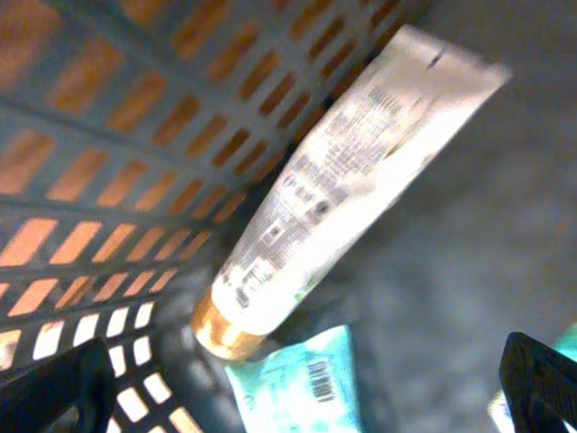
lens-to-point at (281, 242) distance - 22.6 centimetres
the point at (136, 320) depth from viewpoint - 28.1 centimetres
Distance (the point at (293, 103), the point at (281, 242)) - 7.7 centimetres
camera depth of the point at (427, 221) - 24.4 centimetres
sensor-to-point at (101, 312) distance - 24.2 centimetres
